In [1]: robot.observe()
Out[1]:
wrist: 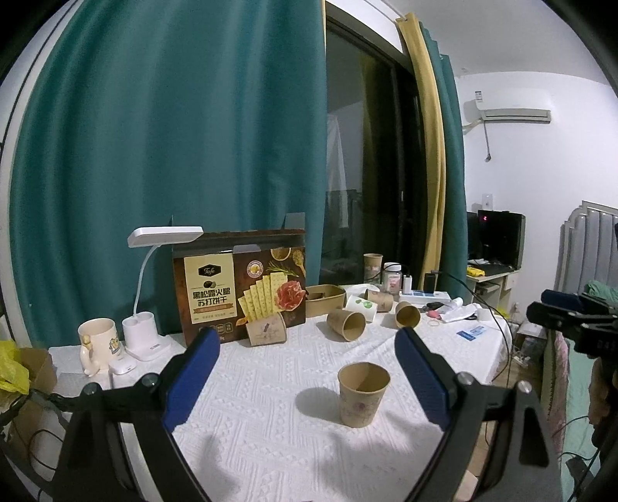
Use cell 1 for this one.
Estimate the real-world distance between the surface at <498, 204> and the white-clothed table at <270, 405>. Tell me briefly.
I'd say 2285 mm.

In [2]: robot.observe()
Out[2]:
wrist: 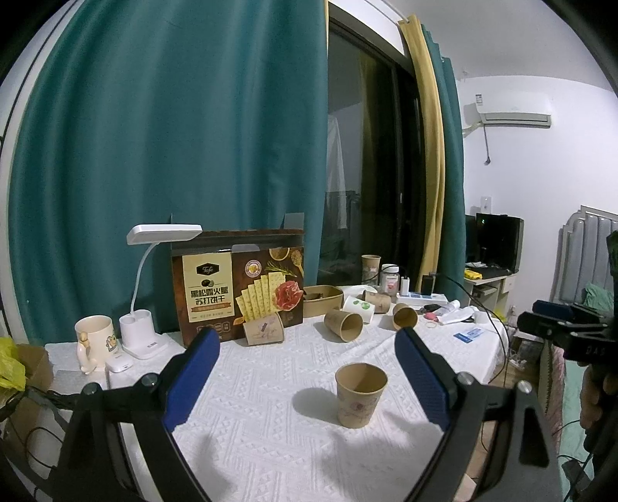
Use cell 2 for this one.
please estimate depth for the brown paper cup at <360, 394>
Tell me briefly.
It's about 259 mm away.

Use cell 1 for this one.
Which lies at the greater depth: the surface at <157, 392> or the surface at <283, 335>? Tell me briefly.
The surface at <283, 335> is the more distant one.

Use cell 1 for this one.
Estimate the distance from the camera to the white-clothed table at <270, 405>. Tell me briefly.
332 mm or so.

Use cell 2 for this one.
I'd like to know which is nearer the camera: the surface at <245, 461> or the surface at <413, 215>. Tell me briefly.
The surface at <245, 461> is closest.

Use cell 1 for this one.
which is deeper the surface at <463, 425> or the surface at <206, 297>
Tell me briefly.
The more distant is the surface at <206, 297>.

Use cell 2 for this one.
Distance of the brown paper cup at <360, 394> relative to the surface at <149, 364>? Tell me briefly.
The distance is about 413 mm.

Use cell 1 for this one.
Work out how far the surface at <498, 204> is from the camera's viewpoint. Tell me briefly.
The surface at <498, 204> sits about 1554 mm away.

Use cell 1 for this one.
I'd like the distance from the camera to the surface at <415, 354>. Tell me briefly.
Its depth is about 87 mm.

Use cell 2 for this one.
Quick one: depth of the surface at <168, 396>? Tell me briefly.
It's roughly 61 mm from the lens.

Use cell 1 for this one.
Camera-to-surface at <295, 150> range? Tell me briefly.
Around 627 mm.

